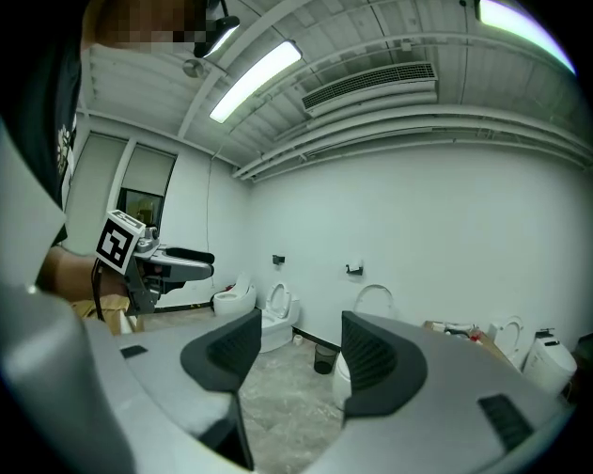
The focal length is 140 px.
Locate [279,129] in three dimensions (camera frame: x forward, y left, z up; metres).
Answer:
(1.864, 0.257, 1.626)

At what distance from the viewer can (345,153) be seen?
1664mm

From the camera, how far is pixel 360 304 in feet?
3.998

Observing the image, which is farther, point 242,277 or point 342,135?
point 242,277

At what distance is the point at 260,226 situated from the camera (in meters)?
2.578

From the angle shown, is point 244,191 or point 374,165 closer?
point 374,165

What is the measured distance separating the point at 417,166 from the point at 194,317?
3.633 m

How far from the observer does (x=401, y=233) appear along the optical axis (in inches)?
49.98

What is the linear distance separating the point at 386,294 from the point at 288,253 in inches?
54.86

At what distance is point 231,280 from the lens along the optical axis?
8.521ft

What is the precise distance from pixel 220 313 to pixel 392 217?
2502 millimetres

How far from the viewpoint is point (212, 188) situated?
232.8 centimetres

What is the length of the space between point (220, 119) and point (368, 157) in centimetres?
186.0

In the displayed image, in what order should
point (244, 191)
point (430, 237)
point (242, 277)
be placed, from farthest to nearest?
point (244, 191), point (242, 277), point (430, 237)

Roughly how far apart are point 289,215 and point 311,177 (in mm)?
668

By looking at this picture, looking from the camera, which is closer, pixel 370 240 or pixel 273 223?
pixel 370 240

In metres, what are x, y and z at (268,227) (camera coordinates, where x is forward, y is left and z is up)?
(2.451, 0.491, 0.173)

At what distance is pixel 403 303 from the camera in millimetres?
1153

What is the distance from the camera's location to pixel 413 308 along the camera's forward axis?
1.085m

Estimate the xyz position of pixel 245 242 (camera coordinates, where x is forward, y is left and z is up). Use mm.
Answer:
(2801, 1031, -102)

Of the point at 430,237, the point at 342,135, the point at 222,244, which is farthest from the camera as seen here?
the point at 222,244

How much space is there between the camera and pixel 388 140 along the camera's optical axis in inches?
54.51

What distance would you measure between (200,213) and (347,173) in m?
2.384
